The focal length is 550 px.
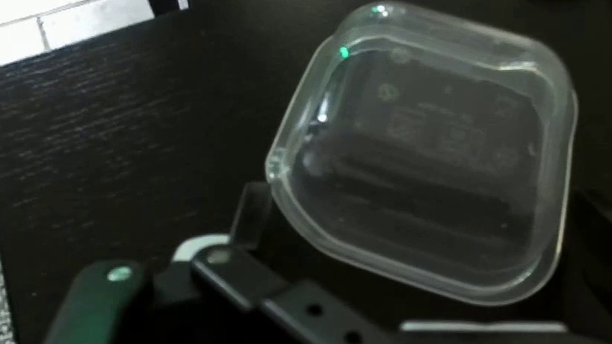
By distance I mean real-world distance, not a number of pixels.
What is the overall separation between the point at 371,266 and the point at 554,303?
0.180ft

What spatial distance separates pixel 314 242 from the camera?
0.161 metres

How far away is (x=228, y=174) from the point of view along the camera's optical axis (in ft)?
0.581

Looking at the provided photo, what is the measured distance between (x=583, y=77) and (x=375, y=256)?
111mm

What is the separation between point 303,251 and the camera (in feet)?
0.545

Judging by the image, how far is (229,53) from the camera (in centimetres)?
20.1

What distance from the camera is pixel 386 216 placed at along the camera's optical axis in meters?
0.155

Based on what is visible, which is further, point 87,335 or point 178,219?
point 178,219

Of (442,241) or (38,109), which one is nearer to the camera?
(442,241)

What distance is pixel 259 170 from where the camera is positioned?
0.178 meters

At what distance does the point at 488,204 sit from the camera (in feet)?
0.494

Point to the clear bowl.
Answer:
(430,120)

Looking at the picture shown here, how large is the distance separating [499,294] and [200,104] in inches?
4.45

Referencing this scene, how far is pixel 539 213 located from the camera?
0.151 metres

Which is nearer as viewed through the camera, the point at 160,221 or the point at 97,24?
the point at 160,221

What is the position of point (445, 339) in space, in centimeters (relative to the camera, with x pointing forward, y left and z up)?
(9.4, -2.4, -2.8)

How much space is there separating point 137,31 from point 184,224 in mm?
82

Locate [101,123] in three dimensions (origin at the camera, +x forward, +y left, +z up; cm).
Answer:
(18.4, 6.9, 1.6)
